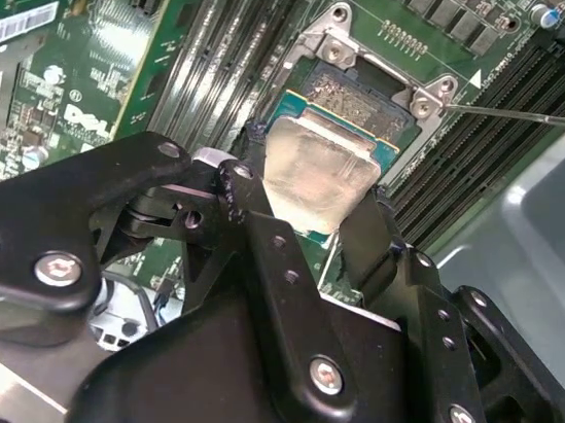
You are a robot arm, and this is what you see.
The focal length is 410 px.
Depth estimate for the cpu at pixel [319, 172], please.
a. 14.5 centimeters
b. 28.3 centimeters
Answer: a
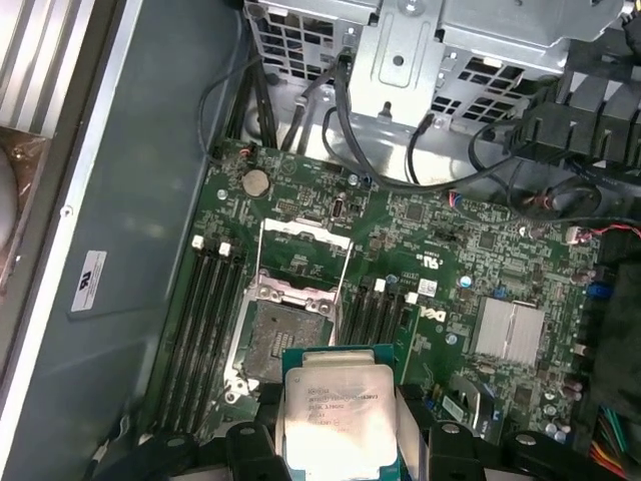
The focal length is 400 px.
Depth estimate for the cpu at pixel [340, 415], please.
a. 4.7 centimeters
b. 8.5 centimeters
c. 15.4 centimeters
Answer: c
